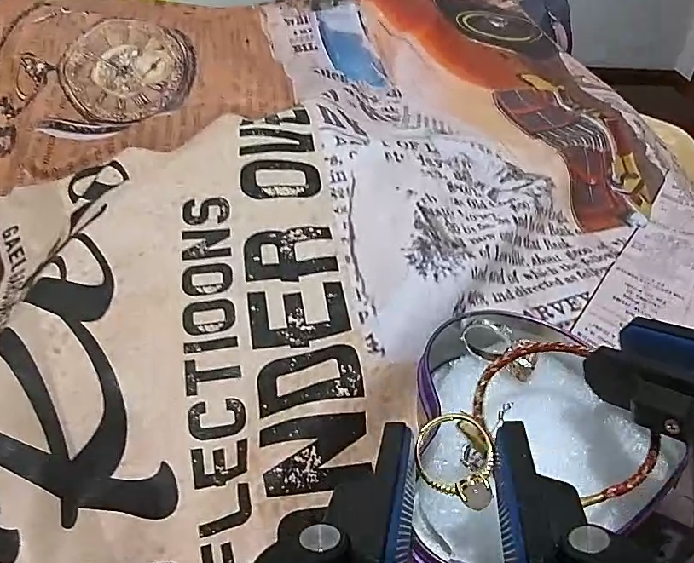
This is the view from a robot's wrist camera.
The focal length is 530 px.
What depth would a depth sensor at the camera report for the spot at pixel 332,62? Reply in plain English. Depth: 21 inches.
The spot at pixel 669,35 is how far from the spot at pixel 259,191? Reply in plain English. Somewhere around 83 inches.
what's the real distance the spot at pixel 288,122 to the spot at pixel 332,62
Reply in plain English. roughly 11 inches
Which is nearest the camera out of the spot at pixel 669,35 and the spot at pixel 545,203? Reply in plain English. The spot at pixel 545,203, I think.
